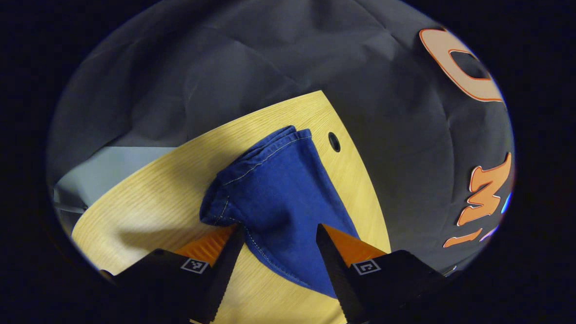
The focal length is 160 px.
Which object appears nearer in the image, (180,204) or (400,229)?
(180,204)

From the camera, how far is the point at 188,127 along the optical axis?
0.47 metres

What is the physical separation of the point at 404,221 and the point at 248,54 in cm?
75.3

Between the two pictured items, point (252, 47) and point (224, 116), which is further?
point (224, 116)

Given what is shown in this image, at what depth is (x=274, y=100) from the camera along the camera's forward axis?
0.40m

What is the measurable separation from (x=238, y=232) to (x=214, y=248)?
0.03m

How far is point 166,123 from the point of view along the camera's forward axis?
16.99 inches

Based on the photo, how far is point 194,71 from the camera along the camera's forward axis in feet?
1.00

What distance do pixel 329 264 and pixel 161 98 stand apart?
23.37 inches

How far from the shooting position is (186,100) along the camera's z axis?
0.38 meters

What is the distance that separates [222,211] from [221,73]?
39.7 centimetres

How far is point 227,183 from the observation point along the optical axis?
0.14 metres

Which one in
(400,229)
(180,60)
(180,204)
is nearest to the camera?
(180,204)

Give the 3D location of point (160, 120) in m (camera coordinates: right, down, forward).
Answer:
(-0.460, -0.173, 0.410)

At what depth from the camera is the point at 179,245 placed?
85 mm

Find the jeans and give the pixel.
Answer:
(280,196)

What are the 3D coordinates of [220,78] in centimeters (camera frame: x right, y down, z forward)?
(-18.2, -26.0, 34.2)

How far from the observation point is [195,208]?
0.11 meters
